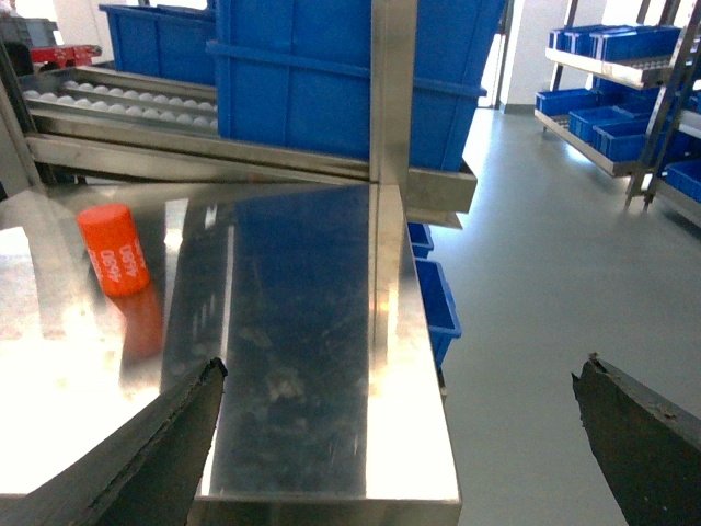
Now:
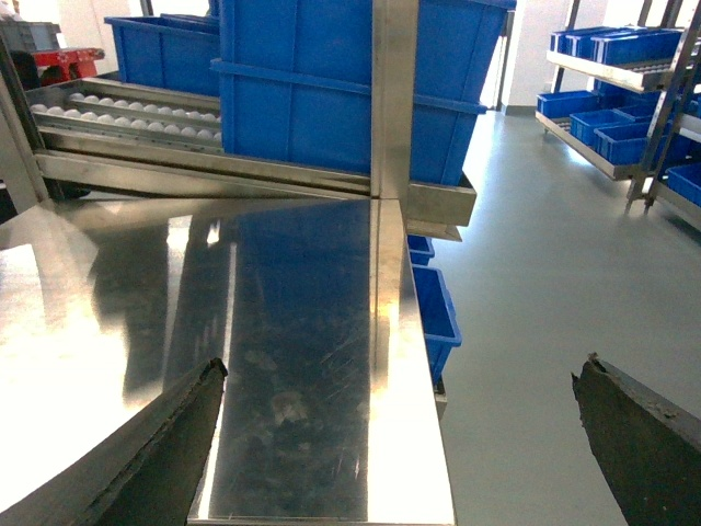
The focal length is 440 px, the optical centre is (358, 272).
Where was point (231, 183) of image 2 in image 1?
[228, 168]
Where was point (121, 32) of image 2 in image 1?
[116, 20]
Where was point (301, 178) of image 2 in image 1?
[299, 163]
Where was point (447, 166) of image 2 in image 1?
[447, 151]
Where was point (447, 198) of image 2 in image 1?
[447, 184]
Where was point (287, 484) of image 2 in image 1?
[282, 459]
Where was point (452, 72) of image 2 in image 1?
[453, 55]
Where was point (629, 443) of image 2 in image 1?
on the gripper
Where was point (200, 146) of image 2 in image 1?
[197, 131]
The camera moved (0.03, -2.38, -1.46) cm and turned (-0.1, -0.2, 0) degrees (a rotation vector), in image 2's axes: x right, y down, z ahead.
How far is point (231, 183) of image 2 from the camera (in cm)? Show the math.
In image 1: (228, 168)
Lens distortion: small
Without the rotation = (228, 168) rotated by (0.1, 0.2, 0) degrees = (230, 167)
Disparity in y = 167 - 183 = -16 px
Pixels from centre = 167 - 272 = -105 px
Depth = (focal length · move down - pixels from centre · move ahead) / disparity = (440 · (-2.38) - (-105) · (-1.46)) / (-16) = (-1047.2 - 153.3) / (-16) = -1200.5 / (-16) = 75.0 cm
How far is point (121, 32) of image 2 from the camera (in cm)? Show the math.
In image 1: (116, 20)
Lens distortion: small
Without the rotation = (116, 20) rotated by (0.1, 0.2, 0) degrees = (118, 19)
Disparity in y = 19 - 32 = -13 px
Pixels from centre = 19 - 272 = -253 px
Depth = (focal length · move down - pixels from centre · move ahead) / disparity = (440 · (-2.38) - (-253) · (-1.46)) / (-13) = (-1047.2 - 369.38) / (-13) = -1416.58 / (-13) = 109.0 cm
